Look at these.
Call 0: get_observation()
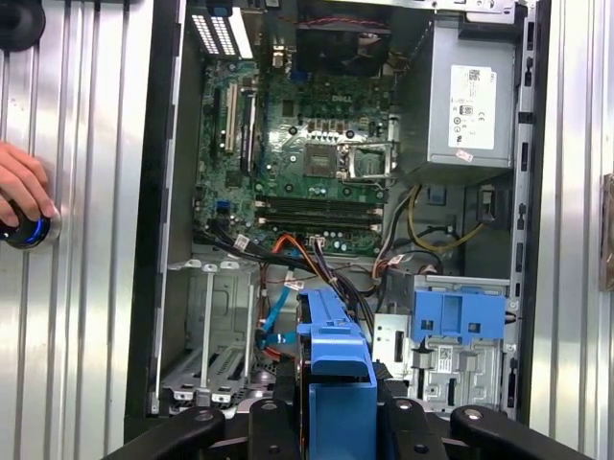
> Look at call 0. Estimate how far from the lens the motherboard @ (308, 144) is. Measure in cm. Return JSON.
{"estimate_cm": 49.0}
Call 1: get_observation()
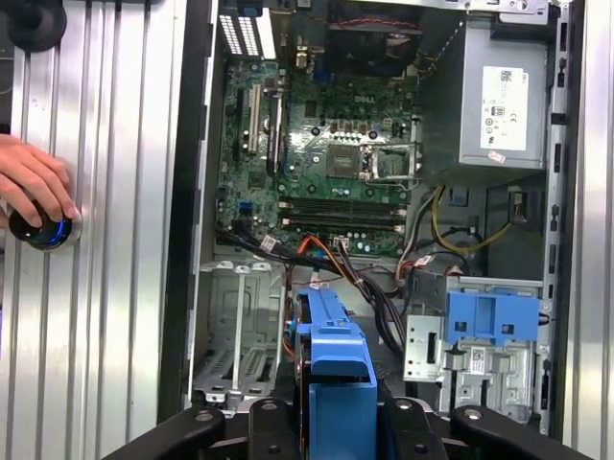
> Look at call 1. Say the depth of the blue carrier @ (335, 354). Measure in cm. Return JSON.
{"estimate_cm": 12.3}
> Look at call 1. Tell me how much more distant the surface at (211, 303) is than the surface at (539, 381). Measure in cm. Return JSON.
{"estimate_cm": 16.1}
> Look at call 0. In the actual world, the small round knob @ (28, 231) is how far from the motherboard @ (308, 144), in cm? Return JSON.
{"estimate_cm": 36.7}
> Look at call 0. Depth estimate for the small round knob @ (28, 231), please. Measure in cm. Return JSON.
{"estimate_cm": 46.9}
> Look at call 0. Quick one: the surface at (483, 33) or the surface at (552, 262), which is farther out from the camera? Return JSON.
{"estimate": "surface at (552, 262)"}
